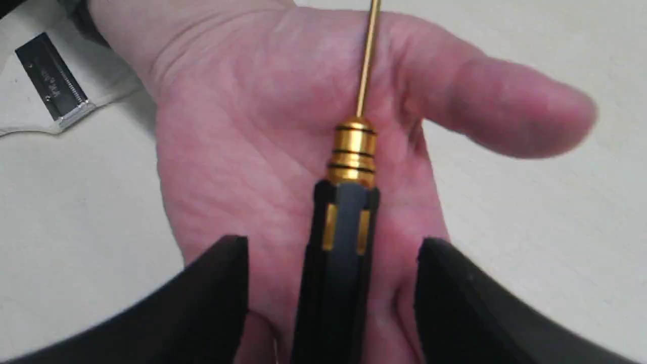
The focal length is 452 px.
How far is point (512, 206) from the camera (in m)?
0.261
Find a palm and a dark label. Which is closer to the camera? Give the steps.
Palm: pixel (243, 126), depth ≈ 13.2 cm
Dark label: pixel (49, 80), depth ≈ 35.1 cm
Comparison: 13.2 < 35.1
Closer to the camera: palm
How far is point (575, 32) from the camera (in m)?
0.309
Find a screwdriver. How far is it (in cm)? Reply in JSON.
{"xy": [349, 152], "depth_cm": 11.7}
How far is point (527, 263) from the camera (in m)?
0.247
